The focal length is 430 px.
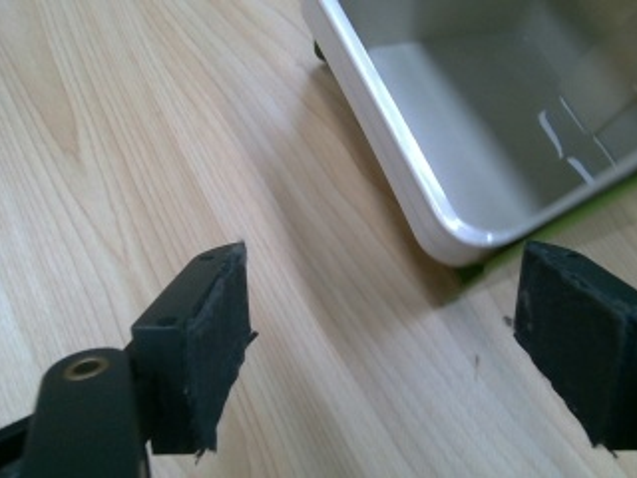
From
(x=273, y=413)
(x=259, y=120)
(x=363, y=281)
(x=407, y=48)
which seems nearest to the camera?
(x=273, y=413)

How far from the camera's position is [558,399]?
17.2 cm

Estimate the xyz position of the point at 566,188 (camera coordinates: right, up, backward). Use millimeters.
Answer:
(128, 26, -215)

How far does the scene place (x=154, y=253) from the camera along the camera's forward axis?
0.170m

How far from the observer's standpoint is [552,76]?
0.777 ft

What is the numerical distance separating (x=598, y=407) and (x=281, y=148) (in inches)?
6.31

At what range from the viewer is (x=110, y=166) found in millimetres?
183

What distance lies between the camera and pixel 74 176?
0.179 m

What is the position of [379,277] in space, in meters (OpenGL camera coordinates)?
(0.026, -0.016, -0.181)

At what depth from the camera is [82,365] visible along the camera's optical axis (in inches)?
2.68

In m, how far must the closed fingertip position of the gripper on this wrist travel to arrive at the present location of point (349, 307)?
0.065

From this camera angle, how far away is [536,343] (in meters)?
0.090

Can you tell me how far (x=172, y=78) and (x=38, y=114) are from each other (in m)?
0.057

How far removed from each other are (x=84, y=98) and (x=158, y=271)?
0.088m

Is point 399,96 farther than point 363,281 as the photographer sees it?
Yes

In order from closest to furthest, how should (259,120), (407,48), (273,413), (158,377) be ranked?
1. (158,377)
2. (273,413)
3. (259,120)
4. (407,48)

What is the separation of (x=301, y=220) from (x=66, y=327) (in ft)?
0.311

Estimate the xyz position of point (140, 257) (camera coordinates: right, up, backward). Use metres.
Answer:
(-0.068, -0.007, -0.169)

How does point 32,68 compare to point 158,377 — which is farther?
point 32,68

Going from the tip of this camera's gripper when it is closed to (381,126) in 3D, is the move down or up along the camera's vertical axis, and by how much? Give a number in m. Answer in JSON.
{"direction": "up", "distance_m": 0.047}

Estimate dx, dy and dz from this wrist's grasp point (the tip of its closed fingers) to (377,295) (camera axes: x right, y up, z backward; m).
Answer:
(0.009, -0.015, -0.066)

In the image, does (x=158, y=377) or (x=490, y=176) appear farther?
(x=490, y=176)

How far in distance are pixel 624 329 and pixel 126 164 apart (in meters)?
0.181

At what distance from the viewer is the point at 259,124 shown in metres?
0.203

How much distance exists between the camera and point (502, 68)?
241 millimetres

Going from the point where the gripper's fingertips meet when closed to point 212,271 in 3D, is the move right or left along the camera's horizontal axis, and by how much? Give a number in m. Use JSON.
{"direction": "left", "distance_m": 0.037}

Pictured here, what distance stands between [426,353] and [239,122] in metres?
0.132
